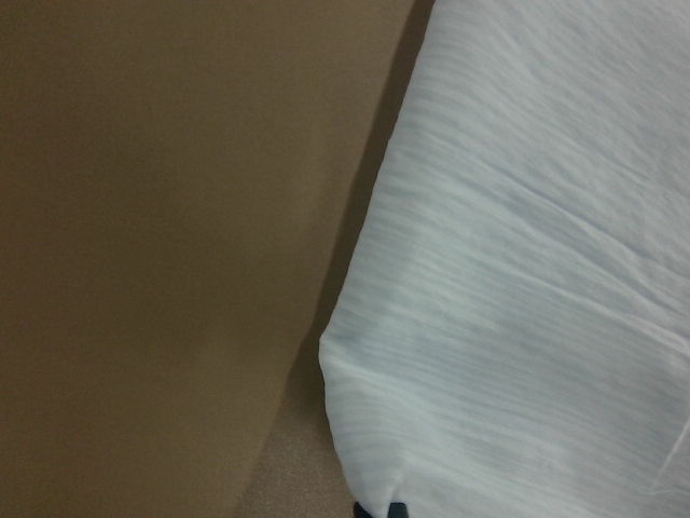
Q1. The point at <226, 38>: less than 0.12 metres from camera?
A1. No

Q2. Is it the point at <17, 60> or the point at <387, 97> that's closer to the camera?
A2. The closer one is the point at <17, 60>.

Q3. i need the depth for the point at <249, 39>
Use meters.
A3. About 0.165 metres.

